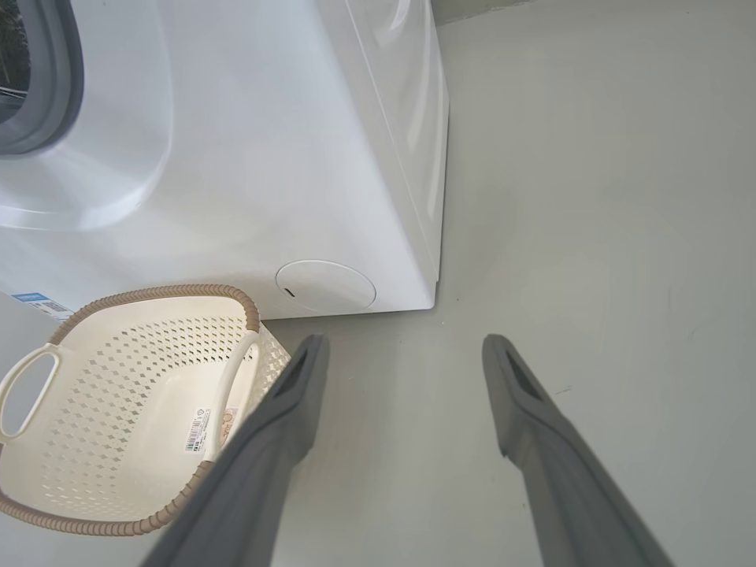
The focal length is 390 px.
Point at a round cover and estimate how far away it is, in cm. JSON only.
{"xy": [324, 285], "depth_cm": 41.6}
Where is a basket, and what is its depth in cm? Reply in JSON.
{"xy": [126, 394], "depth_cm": 47.7}
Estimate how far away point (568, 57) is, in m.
0.622
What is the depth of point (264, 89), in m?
0.226
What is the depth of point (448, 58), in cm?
72.9
